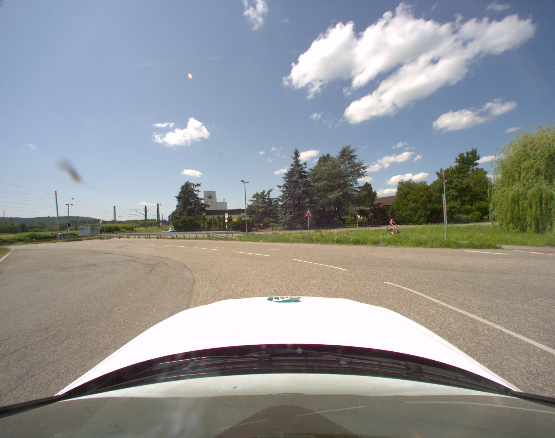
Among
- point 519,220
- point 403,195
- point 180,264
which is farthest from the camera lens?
point 403,195

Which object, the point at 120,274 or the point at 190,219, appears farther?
the point at 190,219

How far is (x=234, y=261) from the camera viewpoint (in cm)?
866

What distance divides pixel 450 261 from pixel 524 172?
749 inches

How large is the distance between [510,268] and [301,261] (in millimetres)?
6372

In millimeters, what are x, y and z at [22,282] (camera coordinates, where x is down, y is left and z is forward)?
(1993, 8048, 6457)

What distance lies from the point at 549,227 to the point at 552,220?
24.0 inches

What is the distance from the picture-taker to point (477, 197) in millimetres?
43010

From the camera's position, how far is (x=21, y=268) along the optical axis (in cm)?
908

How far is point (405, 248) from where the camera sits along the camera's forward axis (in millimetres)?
12026

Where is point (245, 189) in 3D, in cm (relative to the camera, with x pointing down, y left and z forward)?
(-299, 392, 2233)

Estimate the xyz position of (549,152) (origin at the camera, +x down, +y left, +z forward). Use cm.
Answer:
(-531, -2196, 1700)

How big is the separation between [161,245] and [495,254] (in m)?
21.2

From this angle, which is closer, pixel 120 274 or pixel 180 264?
pixel 120 274

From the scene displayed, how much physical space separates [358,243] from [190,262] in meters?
11.1

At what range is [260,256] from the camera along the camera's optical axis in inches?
389

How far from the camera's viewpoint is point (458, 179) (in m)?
44.1

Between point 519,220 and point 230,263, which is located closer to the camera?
point 230,263

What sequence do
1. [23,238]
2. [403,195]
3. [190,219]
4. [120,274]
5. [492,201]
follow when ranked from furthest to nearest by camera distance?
[23,238], [403,195], [190,219], [492,201], [120,274]

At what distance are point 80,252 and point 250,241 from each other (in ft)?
39.3

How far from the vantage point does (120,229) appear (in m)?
45.1

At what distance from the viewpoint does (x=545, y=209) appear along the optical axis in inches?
659

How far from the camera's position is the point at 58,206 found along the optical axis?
30.8 m
